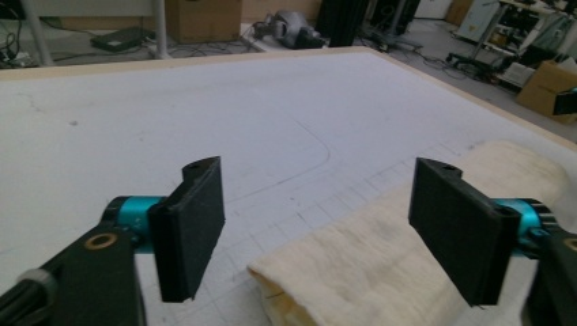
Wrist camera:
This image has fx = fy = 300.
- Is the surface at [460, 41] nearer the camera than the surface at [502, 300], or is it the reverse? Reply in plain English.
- Of the surface at [502, 300] and the surface at [460, 41], the one nearer the lens is the surface at [502, 300].
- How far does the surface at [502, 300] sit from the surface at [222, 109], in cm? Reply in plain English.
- As the crow flies, the surface at [222, 109] to the surface at [502, 300] is 27.6 cm.
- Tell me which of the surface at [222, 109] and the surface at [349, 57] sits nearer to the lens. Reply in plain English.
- Out of the surface at [222, 109] and the surface at [349, 57], closest to the camera is the surface at [222, 109].
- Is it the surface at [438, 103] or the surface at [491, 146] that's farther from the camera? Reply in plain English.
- Of the surface at [438, 103] and the surface at [491, 146], the more remote from the camera is the surface at [438, 103].
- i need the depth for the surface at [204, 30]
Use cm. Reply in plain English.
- The photo places the surface at [204, 30] at a depth of 219.8 cm.
